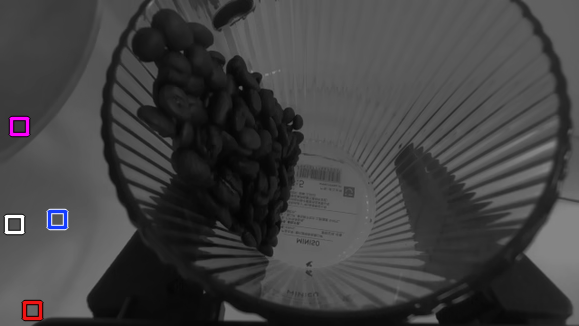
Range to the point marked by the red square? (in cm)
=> About 18.5cm.
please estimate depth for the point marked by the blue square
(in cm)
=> About 18.9cm.
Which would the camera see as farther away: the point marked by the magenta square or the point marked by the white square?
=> The point marked by the white square.
